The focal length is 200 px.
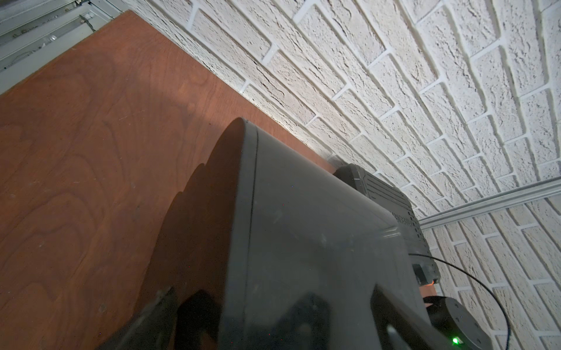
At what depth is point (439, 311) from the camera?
27.8 cm

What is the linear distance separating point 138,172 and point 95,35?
0.670 feet

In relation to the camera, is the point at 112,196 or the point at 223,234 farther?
the point at 112,196

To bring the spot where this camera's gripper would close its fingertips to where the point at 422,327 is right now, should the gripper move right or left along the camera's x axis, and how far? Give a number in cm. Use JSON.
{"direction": "right", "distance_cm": 5.0}

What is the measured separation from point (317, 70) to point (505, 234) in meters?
0.822

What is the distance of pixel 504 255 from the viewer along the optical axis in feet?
2.110

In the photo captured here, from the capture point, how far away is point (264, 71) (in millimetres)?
422

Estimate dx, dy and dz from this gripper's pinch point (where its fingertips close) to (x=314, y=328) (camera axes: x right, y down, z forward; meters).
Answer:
(0.018, 0.016, -0.002)

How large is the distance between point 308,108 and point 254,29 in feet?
0.637

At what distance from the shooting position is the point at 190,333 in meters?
0.079

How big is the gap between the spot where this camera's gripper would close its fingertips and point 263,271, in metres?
0.016

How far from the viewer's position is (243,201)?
9.4 centimetres

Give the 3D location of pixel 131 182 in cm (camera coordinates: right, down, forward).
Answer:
(-16.9, 0.2, 23.0)

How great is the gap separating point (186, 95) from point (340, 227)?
325mm

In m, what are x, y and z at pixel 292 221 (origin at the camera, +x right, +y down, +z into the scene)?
(0.009, 0.021, 0.109)

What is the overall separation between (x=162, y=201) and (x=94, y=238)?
0.069m

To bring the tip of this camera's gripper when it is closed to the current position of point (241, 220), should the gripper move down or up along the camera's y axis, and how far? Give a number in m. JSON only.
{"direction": "up", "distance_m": 0.033}

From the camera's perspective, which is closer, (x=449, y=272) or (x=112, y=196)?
(x=112, y=196)

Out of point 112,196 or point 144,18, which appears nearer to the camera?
point 112,196

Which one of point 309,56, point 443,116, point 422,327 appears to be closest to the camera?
point 422,327

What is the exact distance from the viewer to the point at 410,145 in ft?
1.817

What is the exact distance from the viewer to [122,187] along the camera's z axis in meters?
0.222

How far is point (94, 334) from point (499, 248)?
3.383ft

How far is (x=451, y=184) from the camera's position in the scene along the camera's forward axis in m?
0.674

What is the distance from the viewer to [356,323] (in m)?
0.113

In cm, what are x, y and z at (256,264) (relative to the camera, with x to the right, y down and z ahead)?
(-0.8, 3.4, 8.6)

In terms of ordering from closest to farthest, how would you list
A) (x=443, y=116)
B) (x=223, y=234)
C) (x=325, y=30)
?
1. (x=223, y=234)
2. (x=325, y=30)
3. (x=443, y=116)
